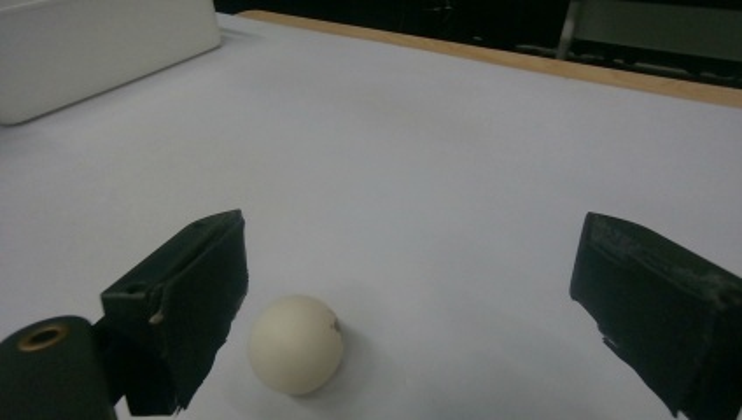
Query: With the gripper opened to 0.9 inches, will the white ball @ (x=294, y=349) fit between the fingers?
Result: Nope.
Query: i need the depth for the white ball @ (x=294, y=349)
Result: Around 6.0 inches.
